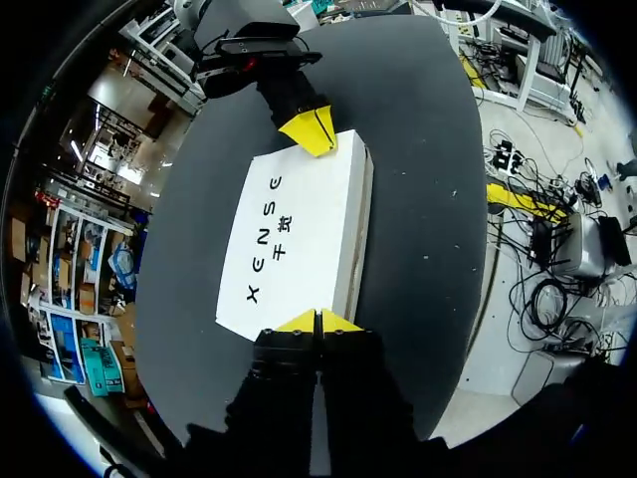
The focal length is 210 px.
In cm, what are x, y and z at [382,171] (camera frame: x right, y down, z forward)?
(6.5, -6.5, 20.6)

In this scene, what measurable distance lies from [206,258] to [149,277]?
261 millimetres

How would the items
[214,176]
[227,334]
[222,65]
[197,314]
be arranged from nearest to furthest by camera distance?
[222,65] → [227,334] → [197,314] → [214,176]

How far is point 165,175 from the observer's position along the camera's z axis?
2.415 m

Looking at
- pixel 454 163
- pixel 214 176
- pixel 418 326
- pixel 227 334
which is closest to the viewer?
pixel 418 326

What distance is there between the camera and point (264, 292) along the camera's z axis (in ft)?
0.506

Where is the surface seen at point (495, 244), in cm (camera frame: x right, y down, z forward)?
(74.2, 4.3, 66.4)

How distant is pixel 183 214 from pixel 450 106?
47.6 centimetres

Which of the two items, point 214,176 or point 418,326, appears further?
point 214,176

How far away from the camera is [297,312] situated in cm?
13.6

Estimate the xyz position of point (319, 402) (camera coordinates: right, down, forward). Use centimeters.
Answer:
(0.0, 17.4, 16.6)

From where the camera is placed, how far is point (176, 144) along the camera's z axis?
8.500ft

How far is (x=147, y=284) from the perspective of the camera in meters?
0.373

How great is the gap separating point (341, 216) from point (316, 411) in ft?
0.663

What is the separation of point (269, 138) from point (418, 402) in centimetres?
38.2

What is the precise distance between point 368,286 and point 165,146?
433.3cm

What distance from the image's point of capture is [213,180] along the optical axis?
1.079 ft

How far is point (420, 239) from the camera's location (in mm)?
175

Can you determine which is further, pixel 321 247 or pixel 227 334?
pixel 227 334

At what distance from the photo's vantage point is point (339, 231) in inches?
5.35

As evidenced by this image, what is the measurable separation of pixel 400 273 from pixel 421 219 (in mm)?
53

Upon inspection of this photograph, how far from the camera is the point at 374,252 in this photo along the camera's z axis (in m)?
0.189

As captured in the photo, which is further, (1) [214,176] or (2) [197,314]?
(1) [214,176]
